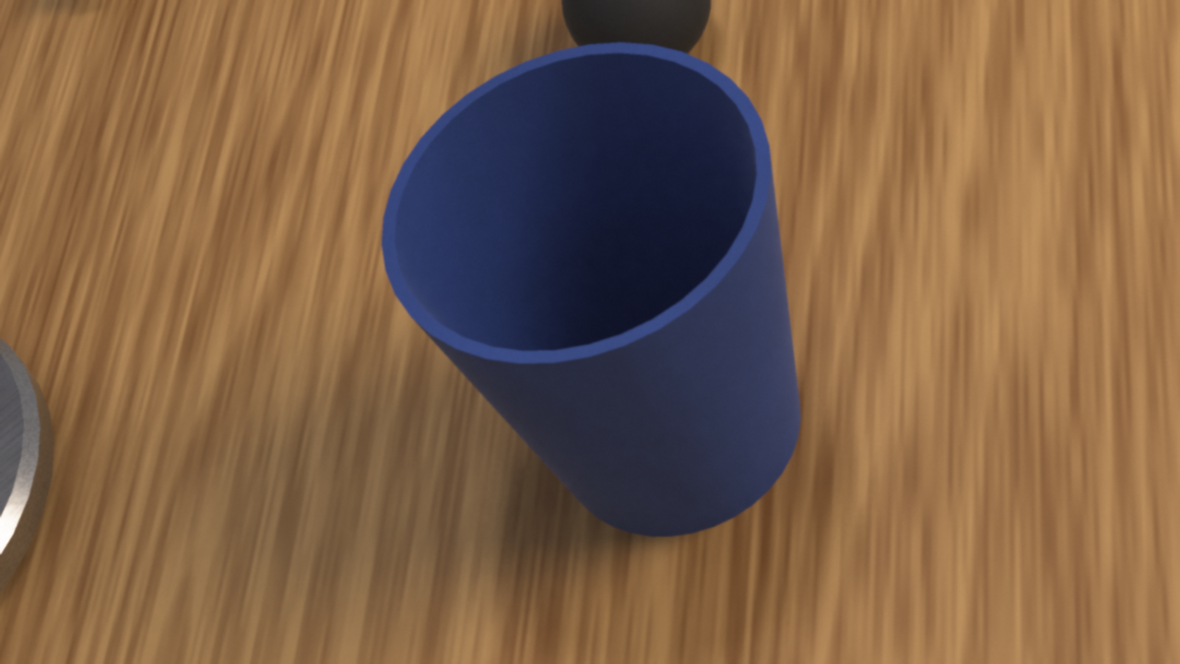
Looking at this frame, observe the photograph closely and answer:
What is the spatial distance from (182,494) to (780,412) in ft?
0.527

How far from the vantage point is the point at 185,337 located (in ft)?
1.986

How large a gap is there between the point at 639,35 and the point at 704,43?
33 millimetres

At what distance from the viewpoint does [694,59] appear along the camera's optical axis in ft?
1.594

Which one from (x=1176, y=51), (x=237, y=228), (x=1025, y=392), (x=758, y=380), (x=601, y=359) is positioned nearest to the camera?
(x=601, y=359)

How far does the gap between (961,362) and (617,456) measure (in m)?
0.094

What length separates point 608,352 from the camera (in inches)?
17.63

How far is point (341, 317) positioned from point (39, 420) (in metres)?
0.082

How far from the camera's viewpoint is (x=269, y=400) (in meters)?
0.584

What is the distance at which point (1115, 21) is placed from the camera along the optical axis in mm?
579

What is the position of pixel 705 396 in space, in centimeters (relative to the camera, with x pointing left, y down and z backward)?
(-2.4, 1.3, -47.6)

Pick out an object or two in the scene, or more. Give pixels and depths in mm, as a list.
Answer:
- cup (595, 252): 535 mm

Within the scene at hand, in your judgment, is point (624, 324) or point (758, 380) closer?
point (758, 380)

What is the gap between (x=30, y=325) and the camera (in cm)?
62.4

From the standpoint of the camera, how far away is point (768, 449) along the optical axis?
514mm

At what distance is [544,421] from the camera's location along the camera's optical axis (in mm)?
478

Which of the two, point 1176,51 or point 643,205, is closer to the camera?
point 643,205

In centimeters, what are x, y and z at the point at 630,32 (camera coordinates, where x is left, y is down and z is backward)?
(-1.0, -7.7, -58.6)
